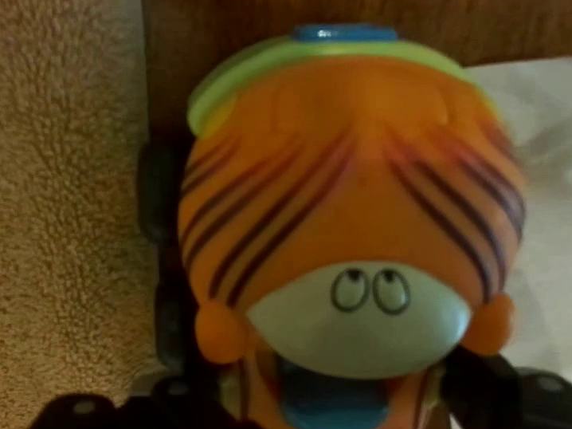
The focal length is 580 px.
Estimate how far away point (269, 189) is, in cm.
11.9
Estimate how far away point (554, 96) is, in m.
0.156
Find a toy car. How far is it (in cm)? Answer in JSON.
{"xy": [331, 210], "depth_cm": 11.7}
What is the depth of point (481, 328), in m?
0.131
